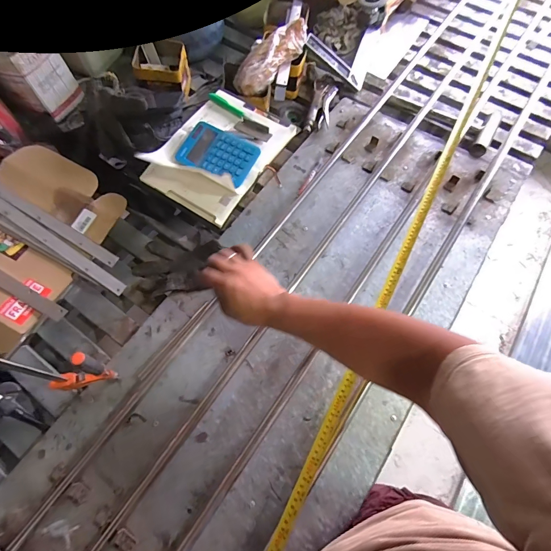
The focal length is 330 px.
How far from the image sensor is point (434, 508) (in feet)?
1.429

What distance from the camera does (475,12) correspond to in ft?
3.247

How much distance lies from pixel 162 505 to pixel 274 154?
64.0cm

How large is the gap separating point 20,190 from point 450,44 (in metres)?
1.165

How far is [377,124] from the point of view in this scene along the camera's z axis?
83.3 centimetres

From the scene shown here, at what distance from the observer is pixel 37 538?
19.66 inches

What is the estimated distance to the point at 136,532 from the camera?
496 mm

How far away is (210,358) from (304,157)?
50.3 centimetres

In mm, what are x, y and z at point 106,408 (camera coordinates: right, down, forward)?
(-287, 225, 567)

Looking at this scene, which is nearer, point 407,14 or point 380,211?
point 380,211

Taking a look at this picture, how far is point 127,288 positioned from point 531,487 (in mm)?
644

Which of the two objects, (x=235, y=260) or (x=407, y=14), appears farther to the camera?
(x=407, y=14)

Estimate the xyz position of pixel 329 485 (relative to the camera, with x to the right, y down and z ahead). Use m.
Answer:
(0.084, 0.331, 0.525)

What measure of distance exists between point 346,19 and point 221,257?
34.92 inches

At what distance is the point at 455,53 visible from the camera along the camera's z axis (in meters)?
0.949

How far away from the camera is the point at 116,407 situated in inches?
22.26

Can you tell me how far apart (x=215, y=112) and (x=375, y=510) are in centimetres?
78.9

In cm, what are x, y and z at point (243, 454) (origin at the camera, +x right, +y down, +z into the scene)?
(-4.8, 27.4, 51.0)

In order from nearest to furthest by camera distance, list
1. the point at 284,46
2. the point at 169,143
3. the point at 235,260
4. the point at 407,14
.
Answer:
1. the point at 235,260
2. the point at 169,143
3. the point at 284,46
4. the point at 407,14

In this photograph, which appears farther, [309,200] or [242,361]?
[309,200]

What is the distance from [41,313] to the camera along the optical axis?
594mm

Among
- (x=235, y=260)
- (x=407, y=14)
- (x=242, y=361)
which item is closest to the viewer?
(x=235, y=260)

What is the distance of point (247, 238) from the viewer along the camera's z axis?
0.695 metres
